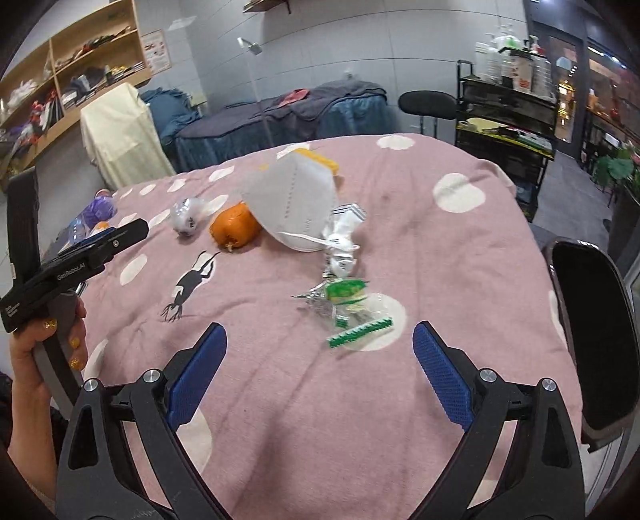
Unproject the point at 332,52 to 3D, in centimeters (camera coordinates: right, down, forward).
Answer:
(7.1, -128.2, 112.5)

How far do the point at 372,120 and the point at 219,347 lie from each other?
1.147 meters

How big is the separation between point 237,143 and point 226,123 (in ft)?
0.866

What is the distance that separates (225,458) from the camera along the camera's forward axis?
11.2 centimetres

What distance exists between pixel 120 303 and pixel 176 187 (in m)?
0.437

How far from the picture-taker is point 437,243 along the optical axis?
0.762 feet

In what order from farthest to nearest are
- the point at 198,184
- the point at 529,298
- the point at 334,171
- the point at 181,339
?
the point at 198,184 → the point at 334,171 → the point at 181,339 → the point at 529,298

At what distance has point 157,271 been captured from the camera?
1.007 ft

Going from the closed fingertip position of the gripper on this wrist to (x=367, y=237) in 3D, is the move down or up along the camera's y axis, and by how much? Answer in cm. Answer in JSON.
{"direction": "up", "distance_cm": 6.2}

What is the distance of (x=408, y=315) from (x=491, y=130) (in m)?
0.654

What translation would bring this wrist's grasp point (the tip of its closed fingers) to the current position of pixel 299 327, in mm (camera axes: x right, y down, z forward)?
(-19, 21, 72)

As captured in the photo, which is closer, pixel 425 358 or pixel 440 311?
pixel 425 358

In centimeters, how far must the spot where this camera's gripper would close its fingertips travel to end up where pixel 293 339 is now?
6.9

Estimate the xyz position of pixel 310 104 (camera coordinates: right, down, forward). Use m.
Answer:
(-0.039, -0.599, 0.818)

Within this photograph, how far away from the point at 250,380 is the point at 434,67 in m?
1.411

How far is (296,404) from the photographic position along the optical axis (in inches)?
5.43

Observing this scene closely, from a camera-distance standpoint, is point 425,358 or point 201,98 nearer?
point 425,358

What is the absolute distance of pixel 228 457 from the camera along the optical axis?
4.43 inches

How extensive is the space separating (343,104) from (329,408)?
1013 mm

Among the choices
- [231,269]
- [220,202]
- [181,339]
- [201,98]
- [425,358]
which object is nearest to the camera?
[425,358]

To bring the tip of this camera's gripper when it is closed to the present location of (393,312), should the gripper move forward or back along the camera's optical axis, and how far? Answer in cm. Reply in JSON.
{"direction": "forward", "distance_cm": 7.6}

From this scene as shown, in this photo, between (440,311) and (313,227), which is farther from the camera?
(313,227)

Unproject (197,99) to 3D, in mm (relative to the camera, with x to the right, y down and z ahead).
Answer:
(-1388, -1812, 2096)

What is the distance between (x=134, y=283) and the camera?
0.307 meters

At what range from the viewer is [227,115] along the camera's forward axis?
4.777 ft

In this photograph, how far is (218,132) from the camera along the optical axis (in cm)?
121.0

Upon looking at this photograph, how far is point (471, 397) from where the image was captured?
0.195 feet
